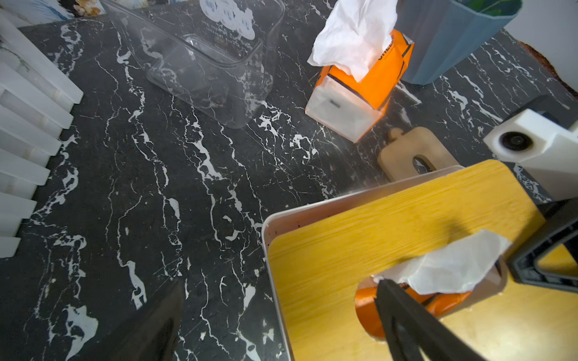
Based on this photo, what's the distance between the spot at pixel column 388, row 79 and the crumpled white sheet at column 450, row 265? approx. 8.0 in
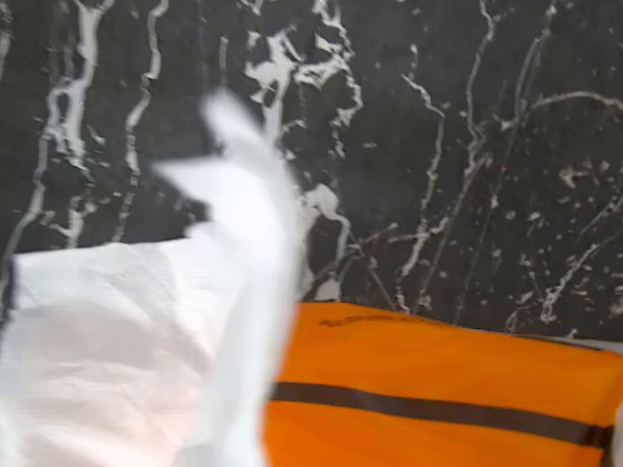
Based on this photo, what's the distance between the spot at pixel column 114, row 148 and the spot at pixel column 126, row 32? approx. 1.8 in
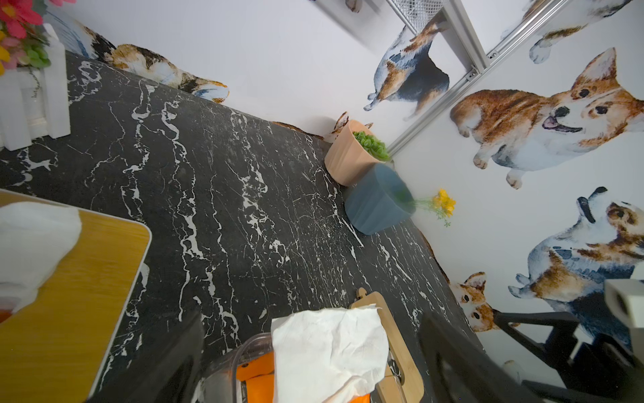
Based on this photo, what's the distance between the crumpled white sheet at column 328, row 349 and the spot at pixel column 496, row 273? approx. 26.6 in
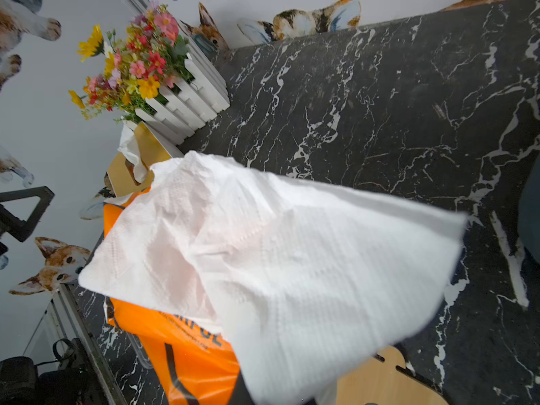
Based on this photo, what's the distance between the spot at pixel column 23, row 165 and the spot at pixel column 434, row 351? approx. 32.4 in
